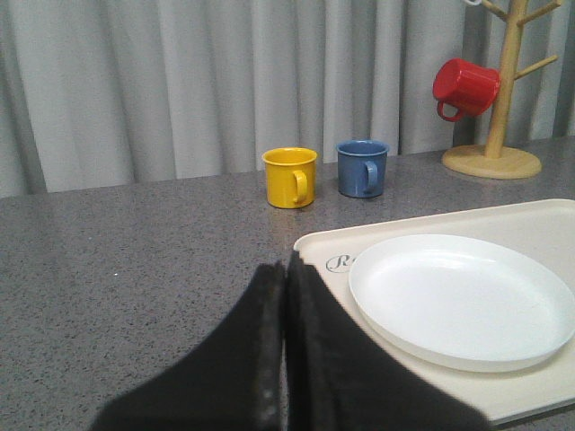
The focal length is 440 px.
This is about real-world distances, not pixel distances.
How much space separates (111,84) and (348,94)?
381 mm

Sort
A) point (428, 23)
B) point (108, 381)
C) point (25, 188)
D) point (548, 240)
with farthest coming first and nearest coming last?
point (428, 23)
point (25, 188)
point (548, 240)
point (108, 381)

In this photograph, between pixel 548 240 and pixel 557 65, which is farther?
pixel 557 65

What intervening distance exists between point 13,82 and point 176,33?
249 mm

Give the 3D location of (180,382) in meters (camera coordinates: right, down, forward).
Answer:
(-0.016, 0.027, 0.064)

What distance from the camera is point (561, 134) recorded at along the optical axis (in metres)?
0.902

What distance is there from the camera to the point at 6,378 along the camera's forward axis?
13.29 inches

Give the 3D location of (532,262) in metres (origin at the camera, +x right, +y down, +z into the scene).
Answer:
(0.232, 0.064, 0.423)

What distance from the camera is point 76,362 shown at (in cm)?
35.1

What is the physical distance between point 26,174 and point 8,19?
231 mm

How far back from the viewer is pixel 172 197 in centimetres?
67.5

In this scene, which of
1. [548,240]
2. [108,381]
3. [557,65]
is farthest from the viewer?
[557,65]

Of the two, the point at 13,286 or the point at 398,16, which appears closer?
the point at 13,286

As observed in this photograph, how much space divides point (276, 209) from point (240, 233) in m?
0.084

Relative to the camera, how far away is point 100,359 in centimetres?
35.4

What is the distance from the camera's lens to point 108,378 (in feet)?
1.099

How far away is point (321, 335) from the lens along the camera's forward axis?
0.083m

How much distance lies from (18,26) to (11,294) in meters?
0.384

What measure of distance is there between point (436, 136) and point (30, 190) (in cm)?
71.6

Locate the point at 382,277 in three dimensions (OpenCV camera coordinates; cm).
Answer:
(9.4, 8.2, 44.1)

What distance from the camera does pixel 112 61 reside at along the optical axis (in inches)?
26.27

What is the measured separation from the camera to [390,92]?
777 millimetres

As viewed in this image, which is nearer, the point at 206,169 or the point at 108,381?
the point at 108,381
